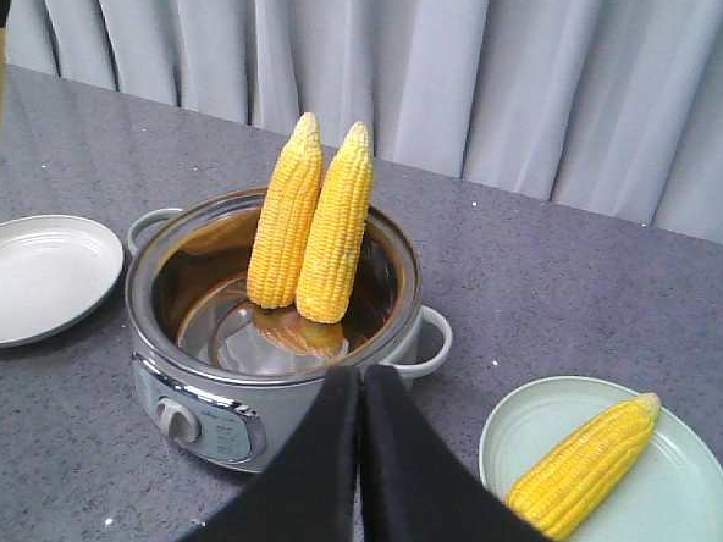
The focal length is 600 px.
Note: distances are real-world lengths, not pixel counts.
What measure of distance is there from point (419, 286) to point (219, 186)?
430 millimetres

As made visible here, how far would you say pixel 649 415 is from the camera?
0.502m

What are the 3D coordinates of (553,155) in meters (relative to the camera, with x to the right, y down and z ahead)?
(0.245, -0.147, 0.770)

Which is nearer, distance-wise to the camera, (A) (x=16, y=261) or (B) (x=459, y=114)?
(A) (x=16, y=261)

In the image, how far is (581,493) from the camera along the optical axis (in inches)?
17.80

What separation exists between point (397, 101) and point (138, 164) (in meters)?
0.370

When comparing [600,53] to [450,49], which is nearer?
[600,53]

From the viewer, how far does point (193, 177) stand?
828 millimetres

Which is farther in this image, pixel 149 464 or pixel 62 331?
pixel 62 331

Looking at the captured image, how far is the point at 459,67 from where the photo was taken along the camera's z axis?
0.738 meters

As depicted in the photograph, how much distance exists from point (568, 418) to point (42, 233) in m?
0.597

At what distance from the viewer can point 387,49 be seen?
30.69 inches

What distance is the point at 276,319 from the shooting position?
1.821 feet

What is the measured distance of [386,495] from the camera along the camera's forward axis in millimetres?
75

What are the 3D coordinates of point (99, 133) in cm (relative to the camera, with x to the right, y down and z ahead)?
(-38.9, -20.5, 90.3)

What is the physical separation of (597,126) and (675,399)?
34.5 cm

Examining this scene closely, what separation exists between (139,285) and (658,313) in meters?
0.531

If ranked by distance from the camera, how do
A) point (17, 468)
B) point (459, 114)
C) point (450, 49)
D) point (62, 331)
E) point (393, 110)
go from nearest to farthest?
point (17, 468) < point (62, 331) < point (450, 49) < point (459, 114) < point (393, 110)

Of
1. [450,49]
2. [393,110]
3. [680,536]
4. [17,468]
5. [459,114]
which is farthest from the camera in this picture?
[393,110]

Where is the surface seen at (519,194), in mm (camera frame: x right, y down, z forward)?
(216, -104, 825)

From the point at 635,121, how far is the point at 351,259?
0.416 meters

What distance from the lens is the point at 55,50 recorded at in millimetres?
1025

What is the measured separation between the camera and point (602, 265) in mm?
719
